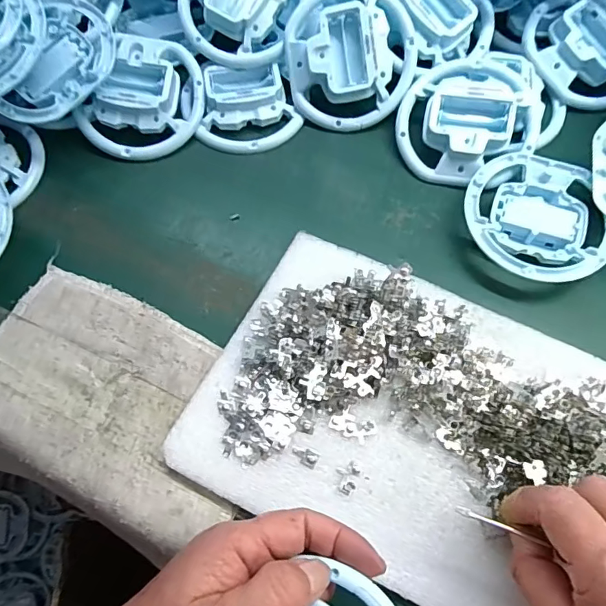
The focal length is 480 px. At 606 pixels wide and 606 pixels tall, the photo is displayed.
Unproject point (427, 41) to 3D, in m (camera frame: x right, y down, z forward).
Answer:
(0.097, -0.201, 0.404)

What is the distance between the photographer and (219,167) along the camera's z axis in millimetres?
394

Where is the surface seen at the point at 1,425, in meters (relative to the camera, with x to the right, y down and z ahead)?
(-0.196, 0.080, 0.300)

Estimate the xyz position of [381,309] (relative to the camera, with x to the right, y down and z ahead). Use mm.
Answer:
(50, 6, 310)

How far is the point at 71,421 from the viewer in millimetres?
298

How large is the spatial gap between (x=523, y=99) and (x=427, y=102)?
71 mm

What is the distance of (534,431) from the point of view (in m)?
0.284

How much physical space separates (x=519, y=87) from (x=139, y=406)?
1.216 ft

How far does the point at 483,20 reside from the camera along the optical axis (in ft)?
1.389

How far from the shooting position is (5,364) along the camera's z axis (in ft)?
1.043

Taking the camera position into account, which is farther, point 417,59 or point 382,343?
point 417,59

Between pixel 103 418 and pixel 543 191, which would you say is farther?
pixel 543 191

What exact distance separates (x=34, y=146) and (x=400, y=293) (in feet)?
1.042

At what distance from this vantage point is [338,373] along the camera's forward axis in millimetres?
292

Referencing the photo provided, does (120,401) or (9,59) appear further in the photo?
(9,59)

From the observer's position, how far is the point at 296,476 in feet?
0.918

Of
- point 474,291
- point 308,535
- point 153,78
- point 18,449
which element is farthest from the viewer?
point 153,78

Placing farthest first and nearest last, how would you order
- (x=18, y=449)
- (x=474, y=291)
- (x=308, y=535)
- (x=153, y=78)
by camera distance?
(x=153, y=78)
(x=474, y=291)
(x=18, y=449)
(x=308, y=535)

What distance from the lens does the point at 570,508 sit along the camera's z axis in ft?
0.712

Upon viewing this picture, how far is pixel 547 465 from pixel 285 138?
0.999 ft

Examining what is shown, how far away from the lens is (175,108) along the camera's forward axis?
0.400m

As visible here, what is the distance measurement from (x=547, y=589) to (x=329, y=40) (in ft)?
1.270

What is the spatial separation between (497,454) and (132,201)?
315mm
